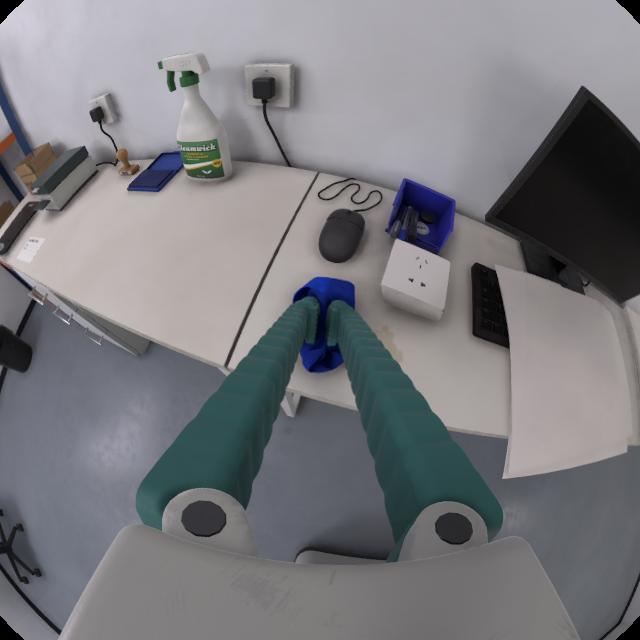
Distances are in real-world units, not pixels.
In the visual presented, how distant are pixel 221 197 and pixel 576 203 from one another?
622mm

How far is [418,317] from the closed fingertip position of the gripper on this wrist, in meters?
0.14

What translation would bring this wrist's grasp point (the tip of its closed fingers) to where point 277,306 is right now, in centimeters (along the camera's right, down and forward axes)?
(-5.8, -1.8, 3.4)

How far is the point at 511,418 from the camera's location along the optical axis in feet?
0.92

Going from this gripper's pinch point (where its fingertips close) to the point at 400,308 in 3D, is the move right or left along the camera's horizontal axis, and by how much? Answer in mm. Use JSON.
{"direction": "right", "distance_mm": 107}

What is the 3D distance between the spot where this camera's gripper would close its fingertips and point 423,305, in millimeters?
128

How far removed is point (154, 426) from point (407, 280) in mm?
1117

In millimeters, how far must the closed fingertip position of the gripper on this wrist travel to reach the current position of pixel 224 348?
125

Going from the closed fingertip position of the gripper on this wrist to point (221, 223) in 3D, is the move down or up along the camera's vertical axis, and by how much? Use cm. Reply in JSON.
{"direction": "up", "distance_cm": 16.1}

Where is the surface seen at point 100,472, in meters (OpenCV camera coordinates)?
(-1.005, 0.698, 0.756)

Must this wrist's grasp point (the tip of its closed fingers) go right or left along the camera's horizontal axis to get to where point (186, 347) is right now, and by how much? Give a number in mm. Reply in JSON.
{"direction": "left", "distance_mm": 172}

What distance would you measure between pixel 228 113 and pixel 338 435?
1065mm

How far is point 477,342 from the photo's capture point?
1.096 feet

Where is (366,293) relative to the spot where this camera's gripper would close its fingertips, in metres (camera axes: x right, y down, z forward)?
(0.061, -0.037, 0.052)

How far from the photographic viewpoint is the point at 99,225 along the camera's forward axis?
393 millimetres

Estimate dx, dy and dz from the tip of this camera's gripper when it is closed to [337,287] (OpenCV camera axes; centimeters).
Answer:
(1.7, -3.8, 0.0)

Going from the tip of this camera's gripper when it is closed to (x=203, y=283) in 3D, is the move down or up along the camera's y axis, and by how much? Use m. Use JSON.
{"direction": "up", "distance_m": 0.052}

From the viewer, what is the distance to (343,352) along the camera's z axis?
0.739 feet

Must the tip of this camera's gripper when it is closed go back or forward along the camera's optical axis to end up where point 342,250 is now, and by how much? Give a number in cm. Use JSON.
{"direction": "forward", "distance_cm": 5.4}

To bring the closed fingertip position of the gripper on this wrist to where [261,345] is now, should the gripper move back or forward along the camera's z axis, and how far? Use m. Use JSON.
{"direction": "back", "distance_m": 0.150}
